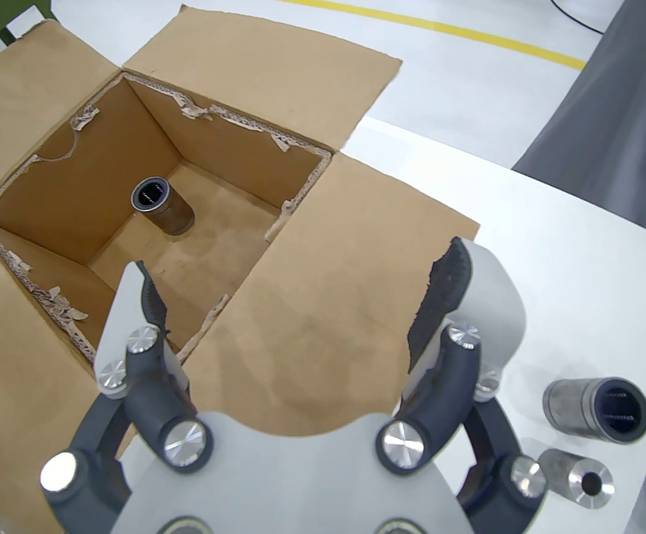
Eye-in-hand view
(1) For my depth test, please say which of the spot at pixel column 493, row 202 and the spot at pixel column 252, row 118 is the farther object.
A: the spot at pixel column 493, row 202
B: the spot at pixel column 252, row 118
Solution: A
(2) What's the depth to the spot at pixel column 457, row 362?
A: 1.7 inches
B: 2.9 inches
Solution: B
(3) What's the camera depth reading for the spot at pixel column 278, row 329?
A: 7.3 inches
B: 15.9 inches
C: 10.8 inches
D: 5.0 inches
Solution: A
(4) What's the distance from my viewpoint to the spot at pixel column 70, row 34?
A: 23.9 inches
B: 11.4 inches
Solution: B
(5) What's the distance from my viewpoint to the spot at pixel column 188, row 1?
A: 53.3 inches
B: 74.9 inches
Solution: B
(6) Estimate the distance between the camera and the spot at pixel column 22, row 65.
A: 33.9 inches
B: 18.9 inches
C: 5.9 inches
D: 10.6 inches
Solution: D
